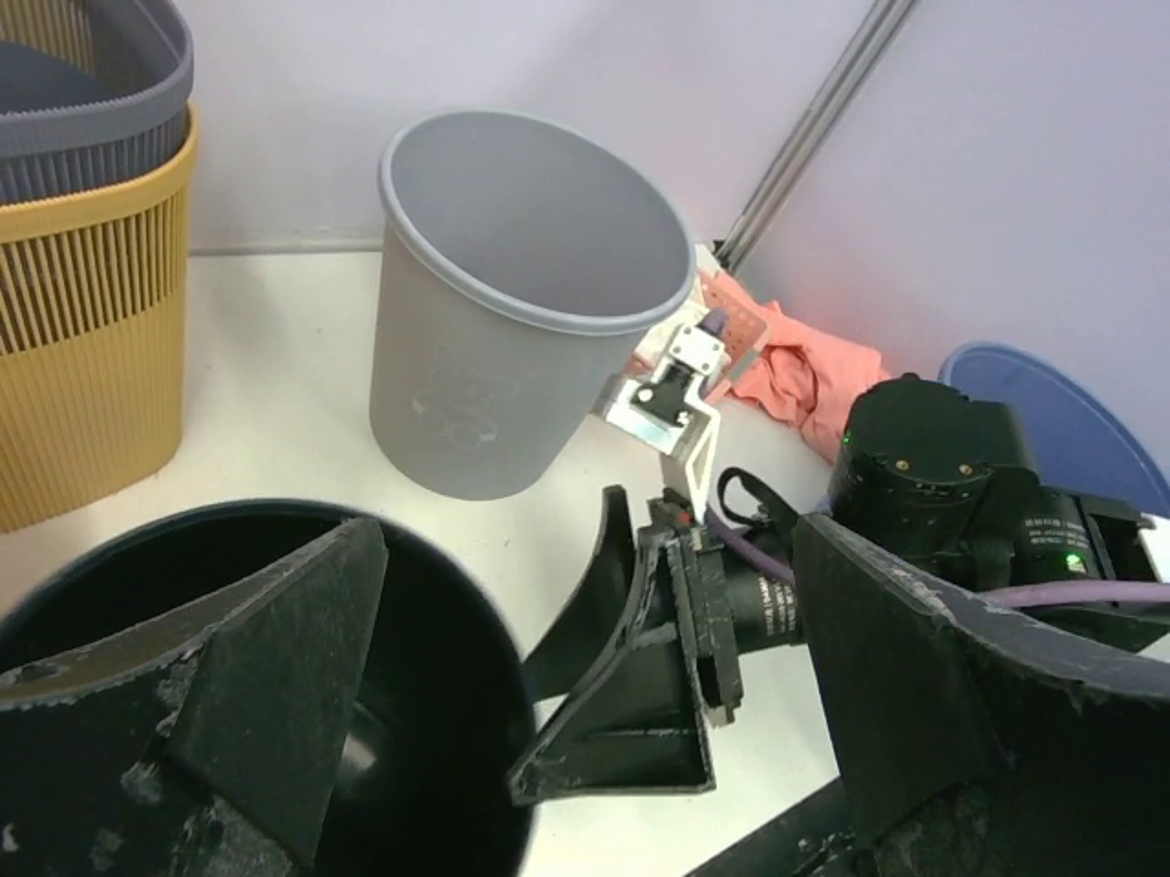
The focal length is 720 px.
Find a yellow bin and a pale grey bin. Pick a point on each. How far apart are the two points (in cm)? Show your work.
Yellow bin: at (92, 260), depth: about 37.1 cm
Pale grey bin: at (534, 254), depth: about 66.8 cm
Difference in the image plane: about 22.1 cm
Depth difference = 66.8 - 37.1 = 29.7 cm
Total distance = sqrt(difference in the image plane^2 + depth difference^2) = sqrt(22.1^2 + 29.7^2) = 37.0 cm
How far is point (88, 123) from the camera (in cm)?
31.5
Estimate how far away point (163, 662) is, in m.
0.076
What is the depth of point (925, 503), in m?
0.258
